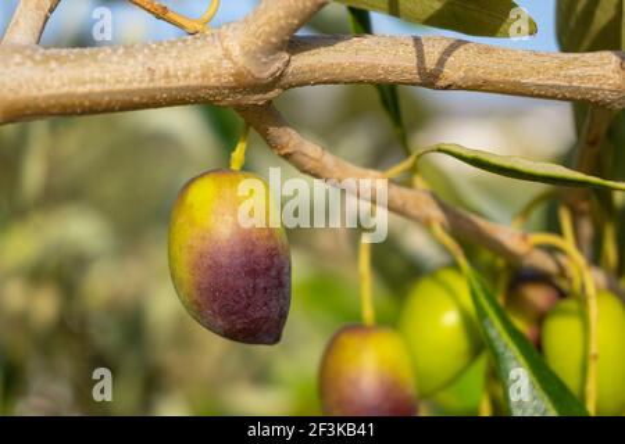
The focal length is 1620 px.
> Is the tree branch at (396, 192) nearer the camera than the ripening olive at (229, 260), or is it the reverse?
the ripening olive
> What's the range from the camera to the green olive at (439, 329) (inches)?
approximately 9.6 inches
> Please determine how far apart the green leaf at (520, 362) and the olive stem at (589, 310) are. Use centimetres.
approximately 1.4 centimetres
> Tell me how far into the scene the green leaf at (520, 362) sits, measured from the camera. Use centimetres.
approximately 22.5 centimetres
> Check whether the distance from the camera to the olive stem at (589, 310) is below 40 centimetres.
yes
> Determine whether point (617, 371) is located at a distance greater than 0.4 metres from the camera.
no
